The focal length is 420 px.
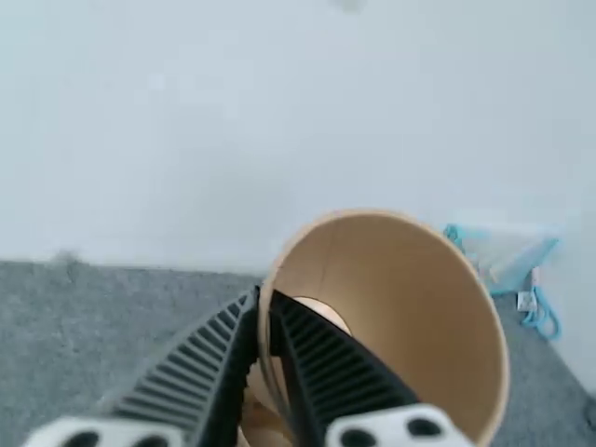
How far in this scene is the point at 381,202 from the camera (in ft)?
1.727

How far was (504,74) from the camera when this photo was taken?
17.48 inches

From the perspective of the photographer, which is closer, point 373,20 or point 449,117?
point 373,20

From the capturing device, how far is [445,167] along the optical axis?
0.512 metres

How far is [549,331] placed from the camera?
641mm

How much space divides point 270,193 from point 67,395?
0.270 meters

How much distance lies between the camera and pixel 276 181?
1.527 ft

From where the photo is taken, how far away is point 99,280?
1.411ft

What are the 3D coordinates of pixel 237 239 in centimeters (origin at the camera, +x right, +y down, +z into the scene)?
(-7.2, 1.8, 50.9)

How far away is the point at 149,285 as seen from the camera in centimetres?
44.8

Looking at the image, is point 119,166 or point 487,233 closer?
point 119,166

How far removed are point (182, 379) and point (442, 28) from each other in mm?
409

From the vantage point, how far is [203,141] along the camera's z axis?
41.3 cm

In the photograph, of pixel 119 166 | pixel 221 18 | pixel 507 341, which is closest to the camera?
pixel 221 18

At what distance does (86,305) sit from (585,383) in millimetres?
651

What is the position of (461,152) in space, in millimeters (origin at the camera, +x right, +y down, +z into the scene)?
(196, -86, 501)

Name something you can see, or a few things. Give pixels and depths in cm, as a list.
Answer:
- pale wall [279,112]: 41.1 cm
